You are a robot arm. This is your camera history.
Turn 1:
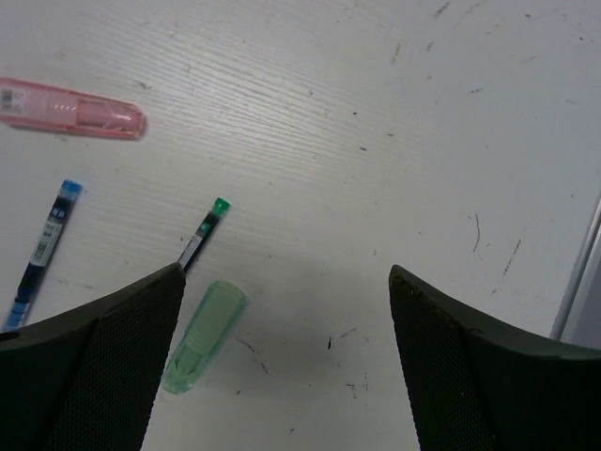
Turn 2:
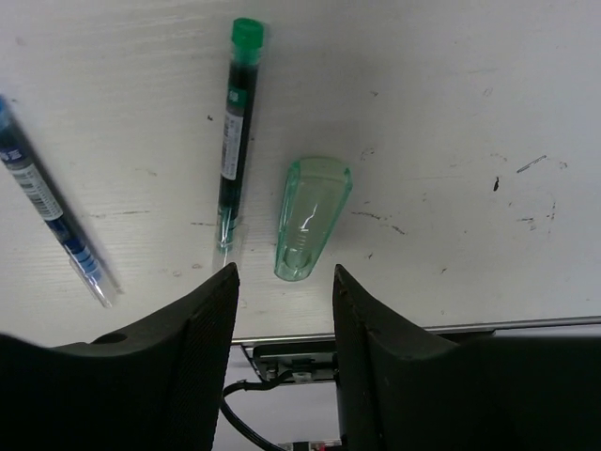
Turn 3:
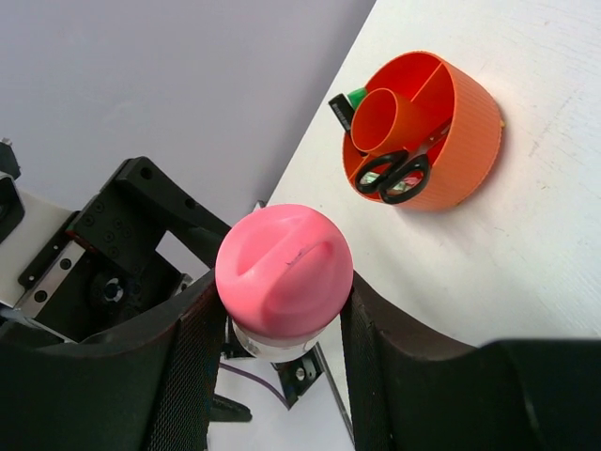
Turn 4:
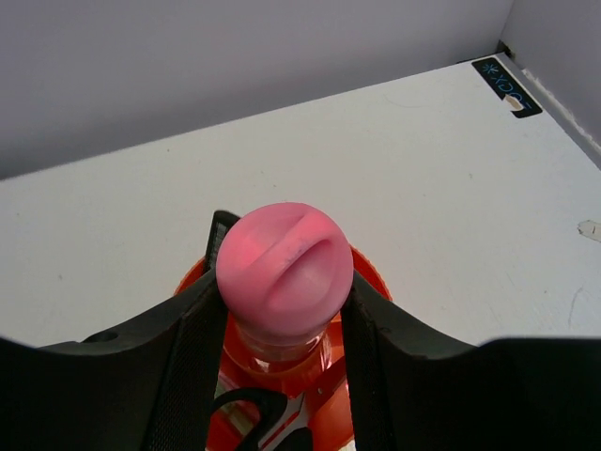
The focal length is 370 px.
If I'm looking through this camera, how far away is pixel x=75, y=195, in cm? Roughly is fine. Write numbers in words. Forty-two centimetres.
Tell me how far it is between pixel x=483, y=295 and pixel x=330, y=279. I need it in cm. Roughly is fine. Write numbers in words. Twenty-seven centimetres.
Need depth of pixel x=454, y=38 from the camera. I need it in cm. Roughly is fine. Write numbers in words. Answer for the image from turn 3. Forty-three centimetres.
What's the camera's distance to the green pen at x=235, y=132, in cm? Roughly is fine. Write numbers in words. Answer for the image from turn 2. Thirteen centimetres.
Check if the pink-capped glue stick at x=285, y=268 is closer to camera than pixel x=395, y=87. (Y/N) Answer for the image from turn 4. Y.
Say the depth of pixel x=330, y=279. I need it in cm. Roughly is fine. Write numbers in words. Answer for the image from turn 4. Eleven centimetres.
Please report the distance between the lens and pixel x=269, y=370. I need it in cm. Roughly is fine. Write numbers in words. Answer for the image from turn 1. Twenty-seven centimetres.
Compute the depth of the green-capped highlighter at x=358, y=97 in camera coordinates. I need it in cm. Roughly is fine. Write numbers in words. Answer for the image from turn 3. Thirty-nine centimetres.
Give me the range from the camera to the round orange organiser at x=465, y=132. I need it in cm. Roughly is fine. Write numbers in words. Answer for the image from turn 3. Thirty-one centimetres.
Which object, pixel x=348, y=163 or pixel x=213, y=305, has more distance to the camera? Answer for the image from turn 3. Pixel x=348, y=163.
